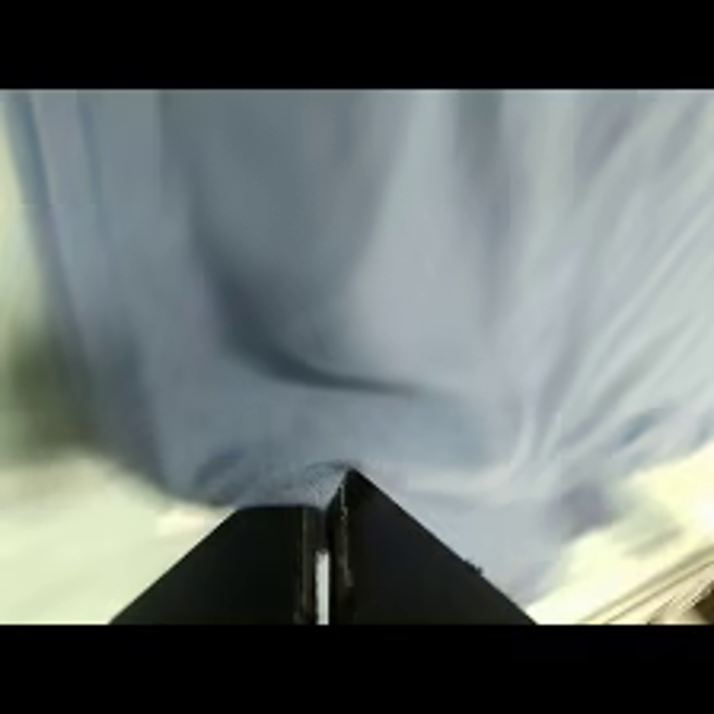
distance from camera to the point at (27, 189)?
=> About 12.1 cm
